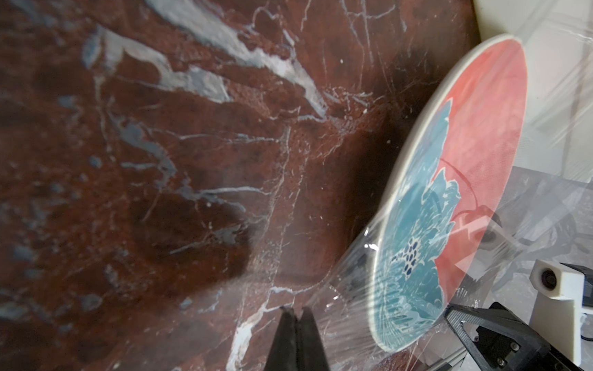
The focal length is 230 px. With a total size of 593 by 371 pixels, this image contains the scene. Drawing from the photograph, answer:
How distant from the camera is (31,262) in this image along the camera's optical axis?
6.2 cm

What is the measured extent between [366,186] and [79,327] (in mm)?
137

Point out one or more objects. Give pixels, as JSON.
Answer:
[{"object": "plastic wrap", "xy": [347, 298]}]

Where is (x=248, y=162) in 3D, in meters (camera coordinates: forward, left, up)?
(0.091, 0.019, 0.008)

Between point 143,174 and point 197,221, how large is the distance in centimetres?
2.3

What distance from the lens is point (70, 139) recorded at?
0.060 metres

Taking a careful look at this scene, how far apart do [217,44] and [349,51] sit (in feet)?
0.198

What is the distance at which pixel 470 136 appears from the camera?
17.3 cm

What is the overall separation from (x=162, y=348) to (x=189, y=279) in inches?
1.15

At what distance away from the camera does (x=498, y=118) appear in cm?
17.7

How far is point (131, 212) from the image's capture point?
7.3cm

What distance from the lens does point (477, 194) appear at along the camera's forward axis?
213 mm

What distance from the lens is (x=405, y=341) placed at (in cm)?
16.7

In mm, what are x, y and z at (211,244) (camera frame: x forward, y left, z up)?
(91, 34, -22)

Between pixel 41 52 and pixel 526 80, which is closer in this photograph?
pixel 41 52

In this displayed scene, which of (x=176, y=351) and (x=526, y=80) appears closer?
(x=176, y=351)

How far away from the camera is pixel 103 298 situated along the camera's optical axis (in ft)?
0.244

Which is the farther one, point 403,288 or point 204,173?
point 403,288
